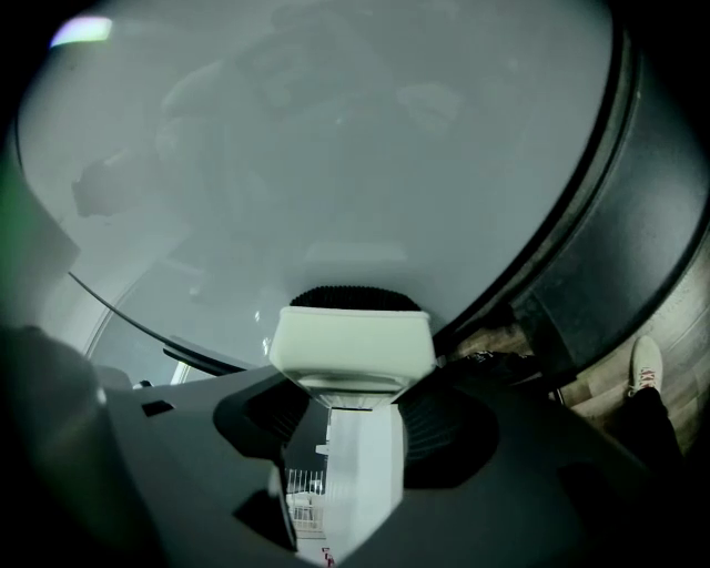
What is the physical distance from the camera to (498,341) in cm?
67.3
